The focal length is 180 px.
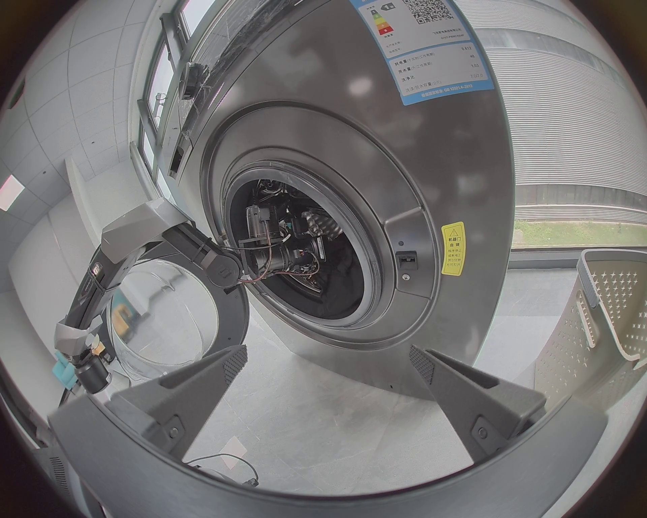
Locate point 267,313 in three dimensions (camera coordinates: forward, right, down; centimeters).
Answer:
(50.7, -17.0, 16.7)

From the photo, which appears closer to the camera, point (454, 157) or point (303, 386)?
point (454, 157)

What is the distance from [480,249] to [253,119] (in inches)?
10.18

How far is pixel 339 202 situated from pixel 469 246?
0.13 meters

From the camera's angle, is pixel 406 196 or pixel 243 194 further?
pixel 243 194

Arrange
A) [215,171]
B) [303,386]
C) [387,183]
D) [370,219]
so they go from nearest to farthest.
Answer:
[387,183] → [370,219] → [215,171] → [303,386]

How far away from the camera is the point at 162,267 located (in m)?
0.30

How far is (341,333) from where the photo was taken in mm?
339

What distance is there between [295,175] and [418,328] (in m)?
0.25

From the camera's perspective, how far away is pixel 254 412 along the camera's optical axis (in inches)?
18.82

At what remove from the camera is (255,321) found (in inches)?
37.62

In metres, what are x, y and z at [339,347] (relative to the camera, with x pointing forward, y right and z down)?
(0.377, 0.038, 0.205)

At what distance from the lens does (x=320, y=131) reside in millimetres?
136

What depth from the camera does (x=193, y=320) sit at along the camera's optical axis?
1.133ft

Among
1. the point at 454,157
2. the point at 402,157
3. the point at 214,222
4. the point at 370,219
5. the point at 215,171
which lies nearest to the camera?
the point at 454,157

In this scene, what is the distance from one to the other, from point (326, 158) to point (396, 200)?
0.08m

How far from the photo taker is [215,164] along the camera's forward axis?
0.23 metres

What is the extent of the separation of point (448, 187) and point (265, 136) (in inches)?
7.41

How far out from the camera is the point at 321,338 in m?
0.41

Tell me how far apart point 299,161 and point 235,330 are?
1.423 ft

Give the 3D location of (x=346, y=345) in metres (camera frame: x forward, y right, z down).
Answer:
(0.359, 0.050, 0.189)

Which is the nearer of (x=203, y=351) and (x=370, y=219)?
(x=370, y=219)

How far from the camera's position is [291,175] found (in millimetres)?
179
